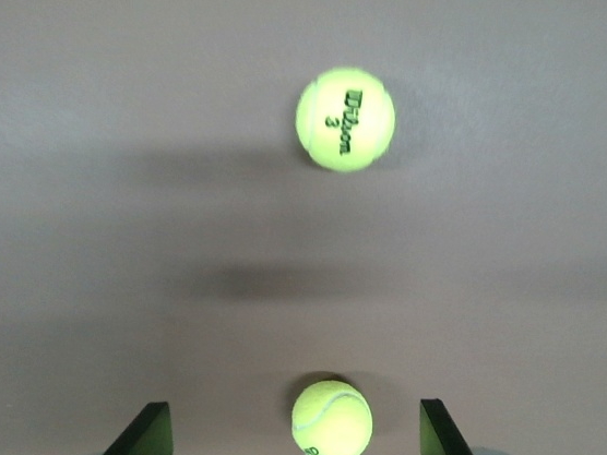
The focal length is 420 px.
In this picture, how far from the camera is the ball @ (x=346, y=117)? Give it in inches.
10.4 inches
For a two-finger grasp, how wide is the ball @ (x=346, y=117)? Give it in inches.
2.6 inches
